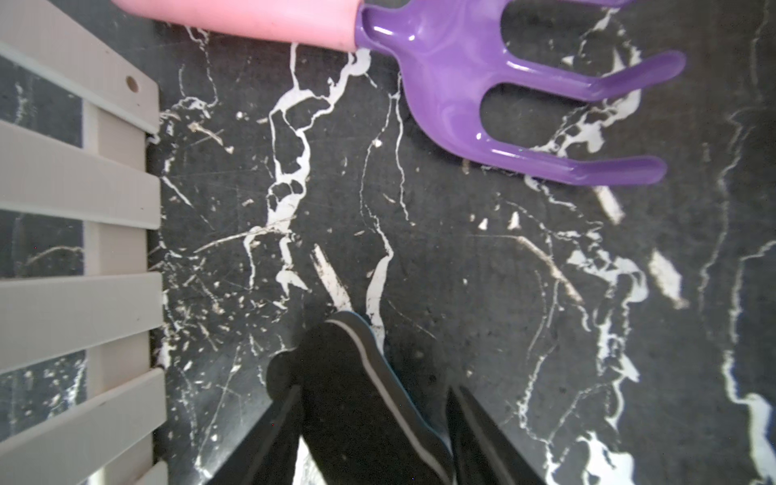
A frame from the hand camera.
the purple-and-pink toy fork near (x=441, y=62) lateral displacement: 2 cm right
fingertip plane to the purple-and-pink toy fork near (x=441, y=62): 6 cm
